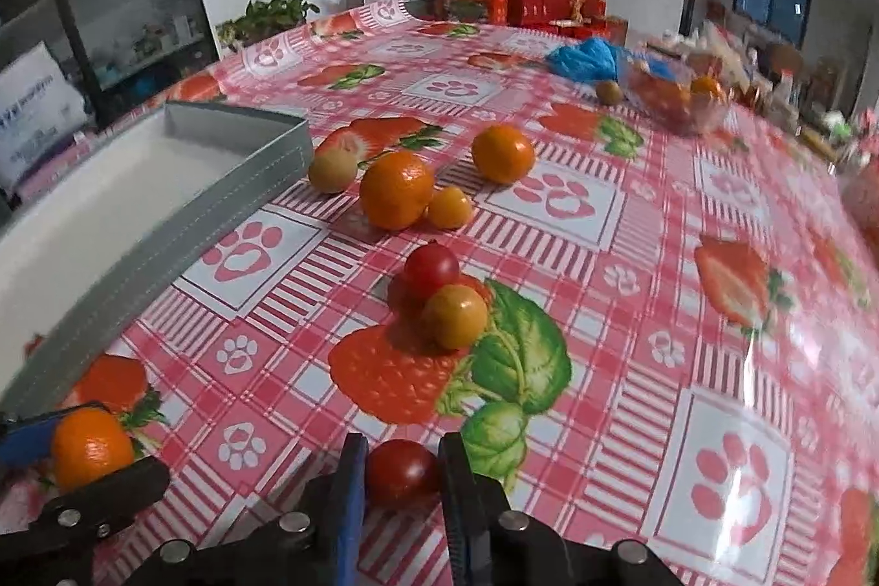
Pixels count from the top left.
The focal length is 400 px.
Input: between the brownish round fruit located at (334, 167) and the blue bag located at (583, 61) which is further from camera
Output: The blue bag is more distant.
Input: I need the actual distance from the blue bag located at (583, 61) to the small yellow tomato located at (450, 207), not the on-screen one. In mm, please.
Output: 320 mm
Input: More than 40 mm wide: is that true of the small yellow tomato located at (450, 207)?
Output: no
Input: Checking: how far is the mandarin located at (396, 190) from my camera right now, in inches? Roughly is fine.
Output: 7 in from the camera.
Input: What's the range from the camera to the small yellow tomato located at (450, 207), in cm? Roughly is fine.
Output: The small yellow tomato located at (450, 207) sits about 18 cm away.
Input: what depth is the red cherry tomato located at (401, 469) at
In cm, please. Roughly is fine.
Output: Its depth is about 11 cm.
